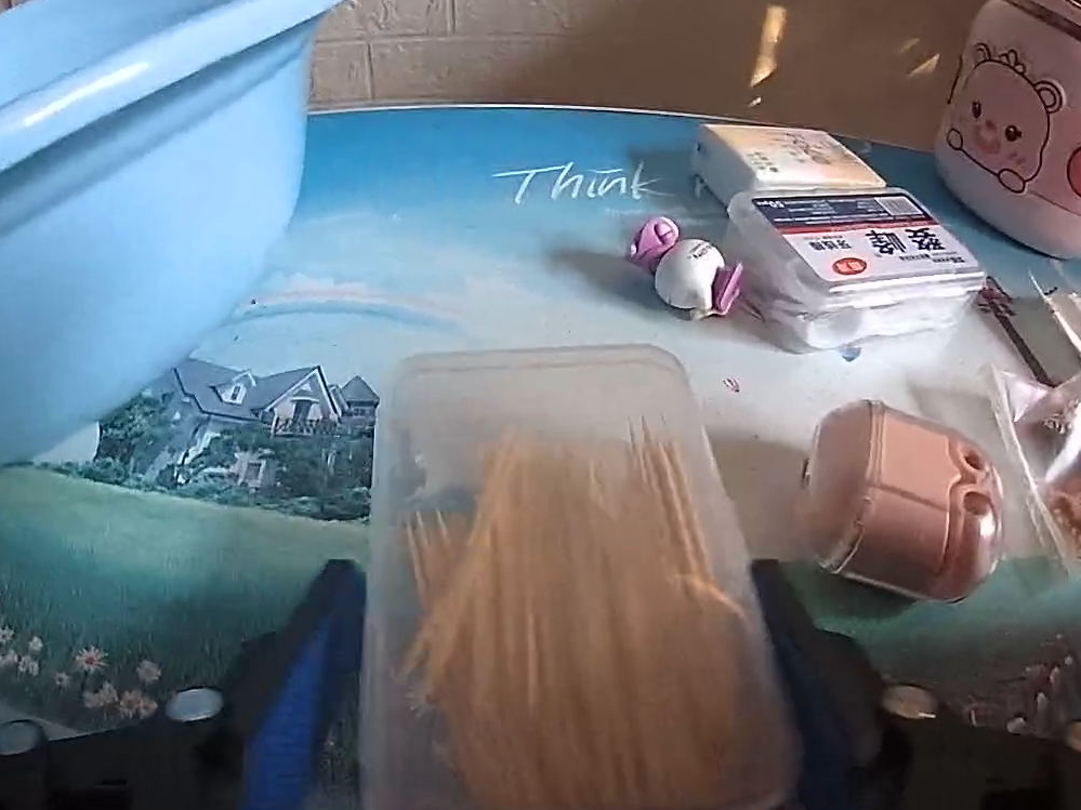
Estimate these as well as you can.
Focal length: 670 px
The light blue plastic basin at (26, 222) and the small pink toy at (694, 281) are 17.5 cm apart.
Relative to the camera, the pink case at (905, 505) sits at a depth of 12.6 cm.
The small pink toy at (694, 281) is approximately 2.3 cm in width.
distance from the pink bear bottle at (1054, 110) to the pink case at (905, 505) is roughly 21.2 cm
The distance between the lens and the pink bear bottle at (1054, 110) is 20.2 cm.
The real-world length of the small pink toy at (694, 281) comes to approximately 3.7 cm.
